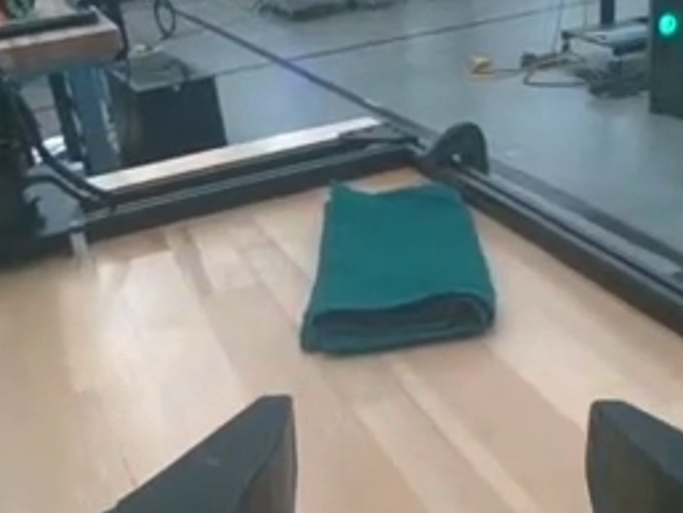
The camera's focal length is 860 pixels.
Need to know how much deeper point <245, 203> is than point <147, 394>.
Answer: 28.4 cm.
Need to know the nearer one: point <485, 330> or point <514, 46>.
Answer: Point <485, 330>.
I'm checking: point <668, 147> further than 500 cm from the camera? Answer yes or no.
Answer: No.
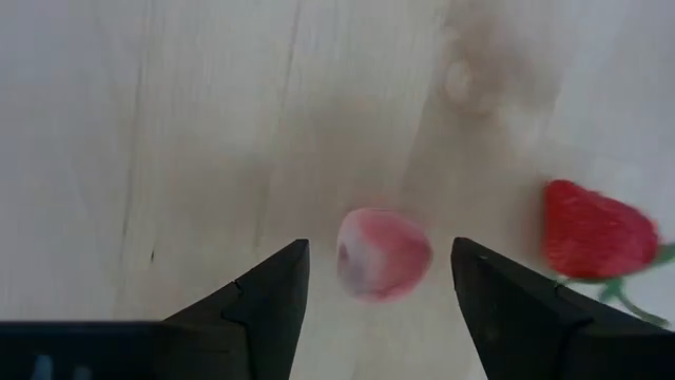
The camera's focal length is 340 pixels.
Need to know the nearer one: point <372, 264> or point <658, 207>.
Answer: Point <372, 264>.
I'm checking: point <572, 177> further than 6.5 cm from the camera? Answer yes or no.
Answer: Yes.
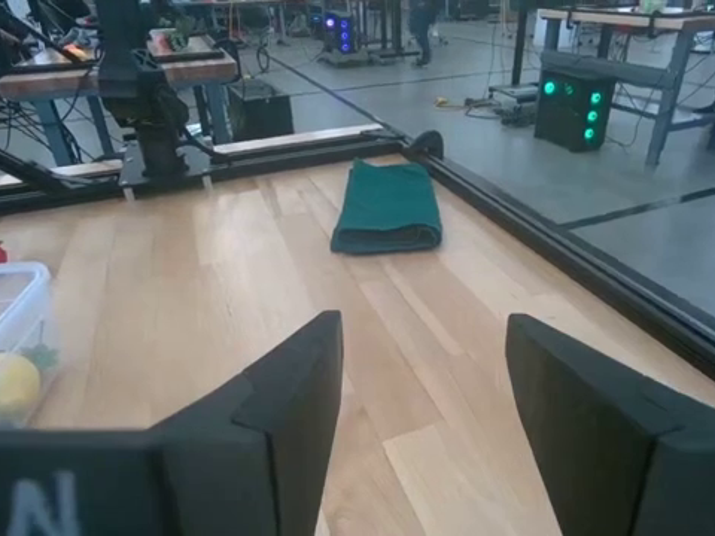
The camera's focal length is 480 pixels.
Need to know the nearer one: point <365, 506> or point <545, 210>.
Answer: Point <365, 506>.
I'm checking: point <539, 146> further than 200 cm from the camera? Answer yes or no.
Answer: Yes.
